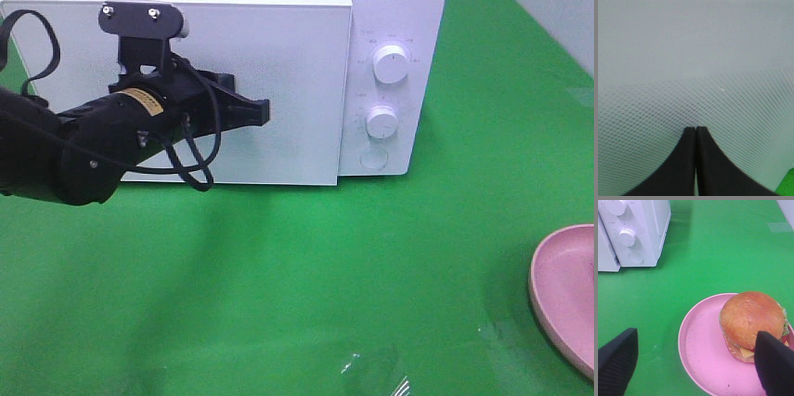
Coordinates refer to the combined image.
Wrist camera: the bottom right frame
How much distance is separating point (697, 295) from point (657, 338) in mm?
134

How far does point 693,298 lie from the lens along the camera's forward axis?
0.47m

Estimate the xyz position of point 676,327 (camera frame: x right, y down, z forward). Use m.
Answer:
(-0.039, 0.061, 0.417)

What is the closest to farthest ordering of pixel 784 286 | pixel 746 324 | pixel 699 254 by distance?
pixel 746 324, pixel 784 286, pixel 699 254

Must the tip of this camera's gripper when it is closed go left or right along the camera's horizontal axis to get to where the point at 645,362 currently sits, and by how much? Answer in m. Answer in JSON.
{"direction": "left", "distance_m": 0.093}

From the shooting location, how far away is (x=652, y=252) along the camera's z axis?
1.632ft

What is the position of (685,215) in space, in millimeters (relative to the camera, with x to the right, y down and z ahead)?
(-38, -302, 735)

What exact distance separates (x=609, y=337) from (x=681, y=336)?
149 mm

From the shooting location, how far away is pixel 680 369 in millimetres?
361

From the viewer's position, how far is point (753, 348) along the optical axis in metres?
0.31

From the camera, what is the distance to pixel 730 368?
1.153 ft

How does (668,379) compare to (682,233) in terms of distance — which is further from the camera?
(682,233)

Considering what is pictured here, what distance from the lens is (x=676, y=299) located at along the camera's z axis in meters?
0.47

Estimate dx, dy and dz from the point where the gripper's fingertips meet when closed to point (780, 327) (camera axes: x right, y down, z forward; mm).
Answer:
(127, 18, 191)

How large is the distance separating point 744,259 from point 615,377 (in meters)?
0.52

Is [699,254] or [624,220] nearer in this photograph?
[624,220]

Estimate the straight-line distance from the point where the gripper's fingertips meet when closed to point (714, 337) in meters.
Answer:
0.28

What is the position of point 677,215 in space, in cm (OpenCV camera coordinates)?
(-6.6, -29.9, 73.5)

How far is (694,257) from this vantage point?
571mm

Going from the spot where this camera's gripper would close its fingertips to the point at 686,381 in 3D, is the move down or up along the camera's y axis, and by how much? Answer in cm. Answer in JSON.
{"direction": "down", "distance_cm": 11.2}

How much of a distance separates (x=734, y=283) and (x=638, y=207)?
0.27m

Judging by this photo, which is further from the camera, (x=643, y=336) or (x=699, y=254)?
(x=699, y=254)

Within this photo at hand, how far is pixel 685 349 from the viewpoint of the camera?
375 mm

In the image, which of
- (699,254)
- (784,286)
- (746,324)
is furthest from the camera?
(699,254)

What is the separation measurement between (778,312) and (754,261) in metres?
0.25

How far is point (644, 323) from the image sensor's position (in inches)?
16.96

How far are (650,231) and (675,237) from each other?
0.18 m
